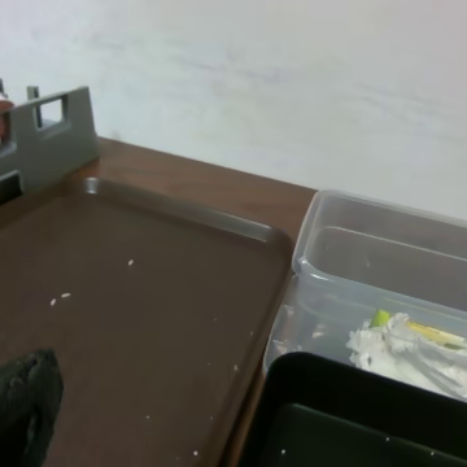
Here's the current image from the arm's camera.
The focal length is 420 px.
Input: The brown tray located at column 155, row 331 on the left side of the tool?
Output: yes
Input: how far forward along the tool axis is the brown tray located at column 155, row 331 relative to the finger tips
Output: It's 0.190 metres.
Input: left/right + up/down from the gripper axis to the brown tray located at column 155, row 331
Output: Shift 0.084 metres to the left and 0.133 metres down.
